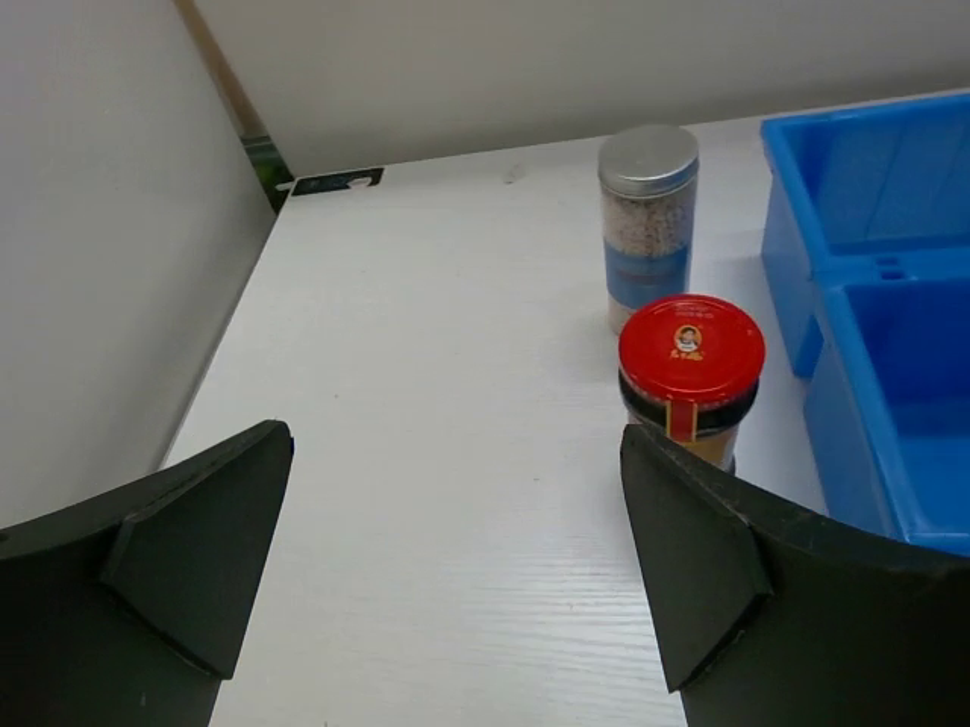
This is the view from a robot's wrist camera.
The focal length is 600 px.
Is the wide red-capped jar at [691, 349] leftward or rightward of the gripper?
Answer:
Right.
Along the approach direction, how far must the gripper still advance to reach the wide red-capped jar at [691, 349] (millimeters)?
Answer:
100 mm.
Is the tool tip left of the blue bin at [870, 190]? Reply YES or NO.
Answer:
YES.
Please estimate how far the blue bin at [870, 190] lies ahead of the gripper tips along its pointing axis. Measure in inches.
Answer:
11.4 in.
